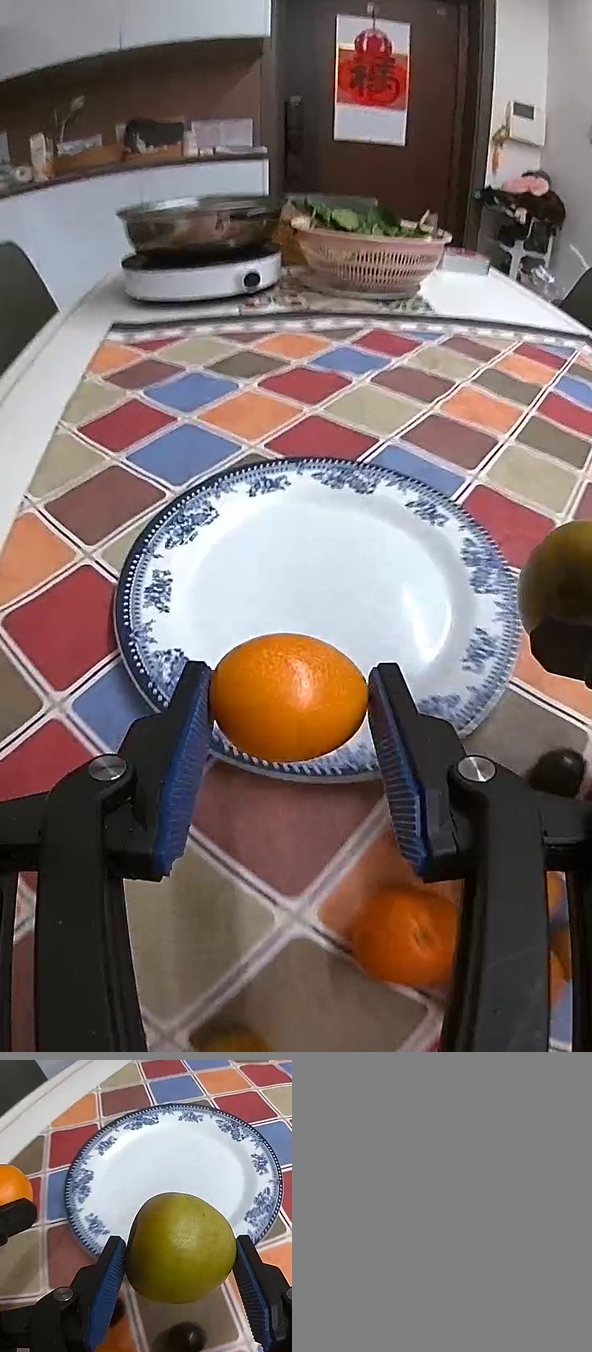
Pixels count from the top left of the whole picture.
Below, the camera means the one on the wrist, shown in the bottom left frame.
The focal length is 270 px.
Between the dark round fruit located at column 184, row 1338 and the orange located at column 5, row 1185, the object deeper in the scene is the dark round fruit.
